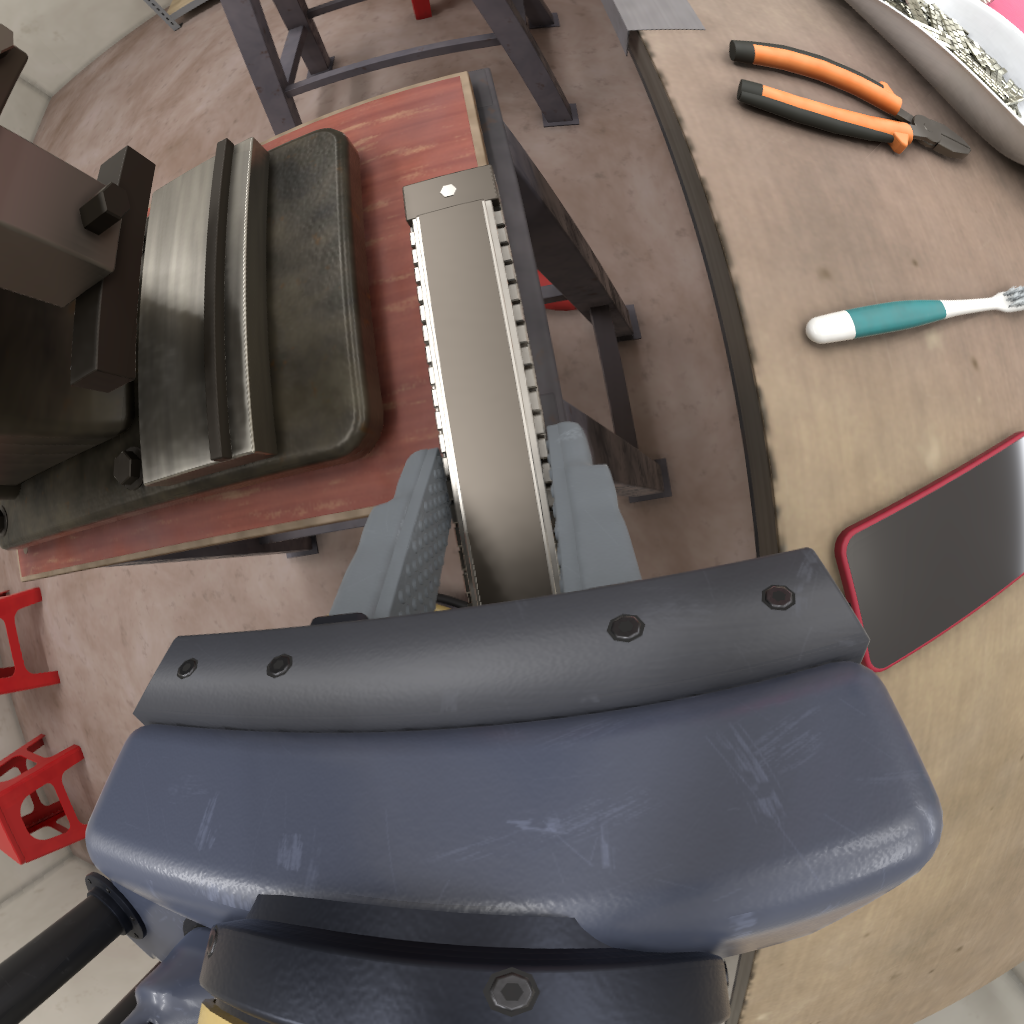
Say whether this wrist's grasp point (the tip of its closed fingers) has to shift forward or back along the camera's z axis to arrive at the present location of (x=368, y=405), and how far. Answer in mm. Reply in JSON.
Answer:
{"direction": "forward", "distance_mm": 80}

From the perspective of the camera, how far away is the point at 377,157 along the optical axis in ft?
0.84

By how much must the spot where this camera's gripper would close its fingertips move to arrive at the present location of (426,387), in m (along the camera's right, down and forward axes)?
(-0.041, -0.051, 0.101)

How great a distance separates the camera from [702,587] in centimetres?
6.3

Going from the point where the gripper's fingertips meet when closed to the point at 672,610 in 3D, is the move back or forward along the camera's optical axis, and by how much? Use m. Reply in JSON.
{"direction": "back", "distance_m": 0.094}

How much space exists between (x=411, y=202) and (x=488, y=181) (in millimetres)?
27

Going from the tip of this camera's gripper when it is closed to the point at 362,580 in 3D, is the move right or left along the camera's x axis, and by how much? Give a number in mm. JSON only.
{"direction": "left", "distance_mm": 27}

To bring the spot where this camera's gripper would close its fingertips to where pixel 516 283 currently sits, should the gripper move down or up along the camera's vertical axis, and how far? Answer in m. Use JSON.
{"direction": "up", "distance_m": 0.056}

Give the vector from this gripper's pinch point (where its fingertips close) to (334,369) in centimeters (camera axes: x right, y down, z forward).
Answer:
(-8.4, -5.6, 7.6)

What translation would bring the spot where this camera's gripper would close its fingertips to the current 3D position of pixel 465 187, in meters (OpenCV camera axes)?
(-0.012, -0.094, -0.012)

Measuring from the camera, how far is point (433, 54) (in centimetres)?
72.7

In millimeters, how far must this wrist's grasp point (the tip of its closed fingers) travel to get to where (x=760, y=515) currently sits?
148

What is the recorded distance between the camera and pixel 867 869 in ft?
0.10

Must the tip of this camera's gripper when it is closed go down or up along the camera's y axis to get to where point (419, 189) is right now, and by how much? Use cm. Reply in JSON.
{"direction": "up", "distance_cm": 9.5}

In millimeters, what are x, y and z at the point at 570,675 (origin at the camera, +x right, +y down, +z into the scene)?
(7, 19, 57)

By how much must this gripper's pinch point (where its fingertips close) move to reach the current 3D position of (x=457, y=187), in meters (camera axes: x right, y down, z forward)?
(-0.014, -0.094, -0.012)

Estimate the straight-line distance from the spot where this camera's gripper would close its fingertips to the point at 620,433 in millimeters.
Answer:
604

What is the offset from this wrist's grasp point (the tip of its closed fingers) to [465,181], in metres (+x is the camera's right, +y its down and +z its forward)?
(-0.012, -0.096, -0.012)
